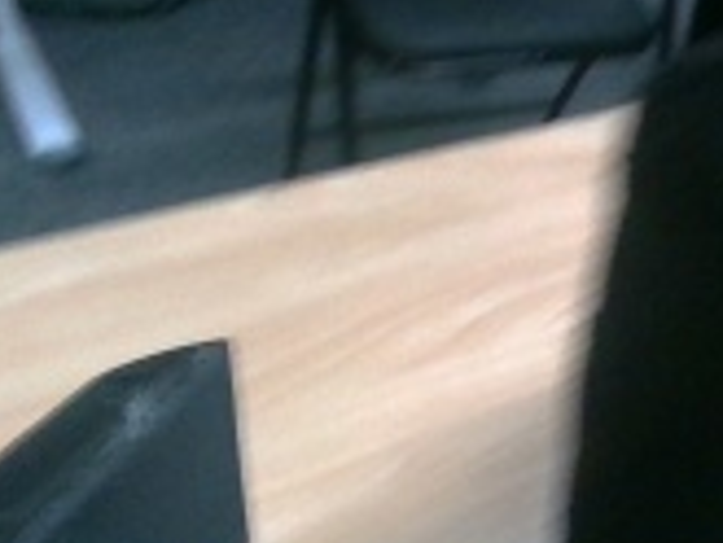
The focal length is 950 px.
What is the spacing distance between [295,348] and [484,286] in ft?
0.315

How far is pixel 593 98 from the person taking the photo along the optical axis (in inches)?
70.89

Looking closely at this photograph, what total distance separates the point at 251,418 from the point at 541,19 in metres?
0.811

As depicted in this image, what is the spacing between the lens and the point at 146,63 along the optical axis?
1866 mm

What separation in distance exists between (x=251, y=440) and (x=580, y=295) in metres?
0.171

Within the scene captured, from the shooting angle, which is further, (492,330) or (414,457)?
(492,330)

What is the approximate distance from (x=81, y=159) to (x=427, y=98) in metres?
0.575

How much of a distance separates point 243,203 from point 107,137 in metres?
1.245

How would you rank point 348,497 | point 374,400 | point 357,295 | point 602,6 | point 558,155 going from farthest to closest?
point 602,6 → point 558,155 → point 357,295 → point 374,400 → point 348,497

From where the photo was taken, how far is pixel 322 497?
0.365m

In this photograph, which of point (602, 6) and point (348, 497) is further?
point (602, 6)

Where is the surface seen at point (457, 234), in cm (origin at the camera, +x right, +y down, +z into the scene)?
(5.0, -1.9, 48.9)

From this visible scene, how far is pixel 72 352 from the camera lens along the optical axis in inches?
16.74

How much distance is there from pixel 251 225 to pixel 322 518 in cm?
17.9

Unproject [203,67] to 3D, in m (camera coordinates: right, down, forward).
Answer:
(-0.273, -0.365, 1.863)

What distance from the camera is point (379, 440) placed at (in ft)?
1.267

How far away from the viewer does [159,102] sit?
5.800 ft

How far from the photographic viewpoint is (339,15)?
1.111 meters

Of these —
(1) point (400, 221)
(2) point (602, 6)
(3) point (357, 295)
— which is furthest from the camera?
(2) point (602, 6)

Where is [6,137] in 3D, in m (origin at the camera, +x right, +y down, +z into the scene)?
(-0.549, -0.206, 1.682)

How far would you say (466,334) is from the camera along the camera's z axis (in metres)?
0.432

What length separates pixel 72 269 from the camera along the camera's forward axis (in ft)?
1.527
